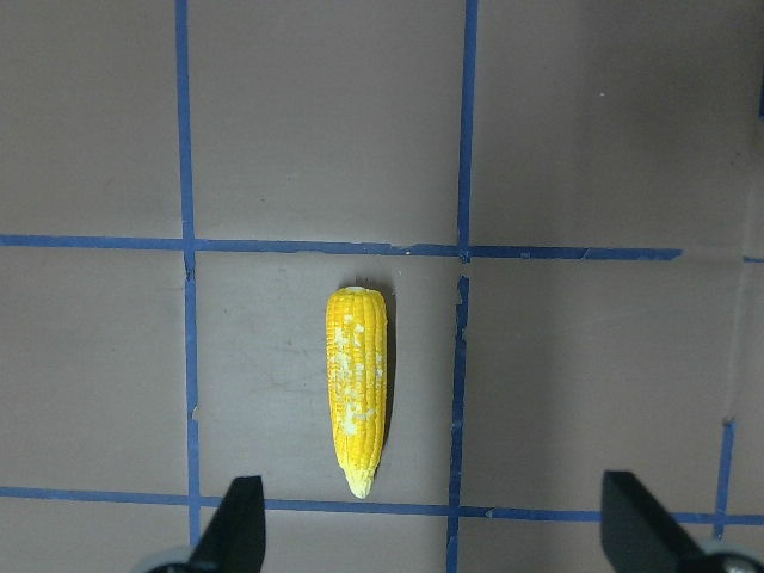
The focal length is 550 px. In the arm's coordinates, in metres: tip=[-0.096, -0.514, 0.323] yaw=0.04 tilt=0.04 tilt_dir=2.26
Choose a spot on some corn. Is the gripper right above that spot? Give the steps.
Corn: at (356, 319)
Where the gripper would land: (411, 316)
Error right in the image ≈ -0.050 m
Error up in the image ≈ 0.005 m
Image right, in the arm's axes = (cos(yaw), sin(yaw)) = (cos(0.04), sin(0.04)) = (0.999, 0.040)
Image up, in the arm's axes = (-sin(yaw), cos(yaw)) = (-0.040, 0.999)
Move = error right × image right + error up × image up = -0.050 × (0.999, 0.040) + 0.005 × (-0.040, 0.999) = (-0.050, 0.003) m
Target = tip + move = (-0.096, -0.514) + (-0.050, 0.003) = (-0.146, -0.511) m
Distance to move = √((-0.050)² + 0.003²) = 0.050 m
Lined up (within 0.02 m)? 0.050 ≥ 0.02, so no
